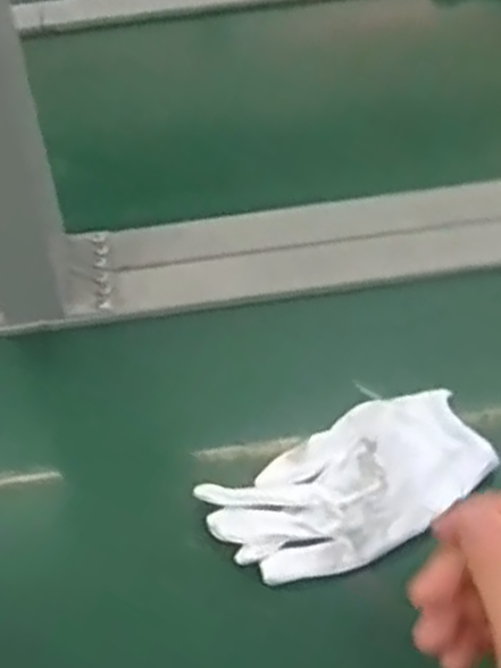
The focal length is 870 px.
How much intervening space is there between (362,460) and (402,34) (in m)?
0.882

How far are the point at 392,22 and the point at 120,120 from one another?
57.4 cm

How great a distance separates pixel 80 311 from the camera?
1.882 ft

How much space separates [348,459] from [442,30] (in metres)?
0.898

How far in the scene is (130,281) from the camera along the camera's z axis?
59.5 cm

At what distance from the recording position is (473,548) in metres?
0.358

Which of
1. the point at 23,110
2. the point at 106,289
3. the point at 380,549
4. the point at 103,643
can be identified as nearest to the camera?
the point at 380,549

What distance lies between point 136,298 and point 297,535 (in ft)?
0.680

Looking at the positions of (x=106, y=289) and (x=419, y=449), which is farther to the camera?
(x=106, y=289)

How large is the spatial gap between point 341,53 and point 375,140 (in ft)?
0.491

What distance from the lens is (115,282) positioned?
0.595 meters

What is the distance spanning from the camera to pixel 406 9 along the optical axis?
1.186 metres

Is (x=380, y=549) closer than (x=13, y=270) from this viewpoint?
Yes

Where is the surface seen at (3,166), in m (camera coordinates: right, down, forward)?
(-0.145, -0.098, 0.505)

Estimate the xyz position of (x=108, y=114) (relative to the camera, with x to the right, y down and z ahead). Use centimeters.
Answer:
(-12.8, -19.7, 77.7)

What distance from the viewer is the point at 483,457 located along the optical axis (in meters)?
0.495

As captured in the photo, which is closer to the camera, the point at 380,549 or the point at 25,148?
the point at 380,549

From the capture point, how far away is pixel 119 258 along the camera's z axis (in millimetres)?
611

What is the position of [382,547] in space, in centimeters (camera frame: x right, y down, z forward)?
(6.9, 11.2, 46.0)

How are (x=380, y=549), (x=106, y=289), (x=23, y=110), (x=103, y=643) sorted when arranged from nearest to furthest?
1. (x=380, y=549)
2. (x=23, y=110)
3. (x=106, y=289)
4. (x=103, y=643)

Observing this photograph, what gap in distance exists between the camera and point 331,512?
467mm

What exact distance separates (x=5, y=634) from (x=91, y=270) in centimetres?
35.6

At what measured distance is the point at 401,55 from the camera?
1.239m
